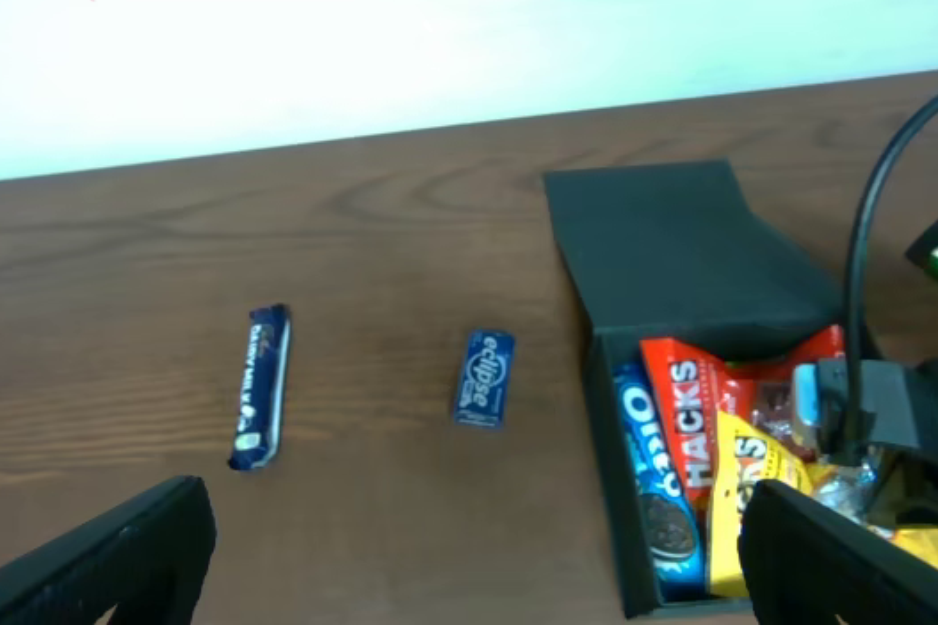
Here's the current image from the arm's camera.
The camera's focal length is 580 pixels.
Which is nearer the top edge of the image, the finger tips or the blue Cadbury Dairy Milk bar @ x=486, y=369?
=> the blue Cadbury Dairy Milk bar @ x=486, y=369
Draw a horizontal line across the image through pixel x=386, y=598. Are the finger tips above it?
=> yes
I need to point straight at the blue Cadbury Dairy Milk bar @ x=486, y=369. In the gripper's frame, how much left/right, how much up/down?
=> right 1.1 centimeters / down 18.0 centimeters
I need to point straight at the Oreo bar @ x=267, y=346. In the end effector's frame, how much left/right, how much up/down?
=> left 17.2 centimeters / down 17.3 centimeters
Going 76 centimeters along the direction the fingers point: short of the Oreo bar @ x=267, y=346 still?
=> no
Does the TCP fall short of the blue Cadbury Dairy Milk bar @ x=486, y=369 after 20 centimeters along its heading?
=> yes
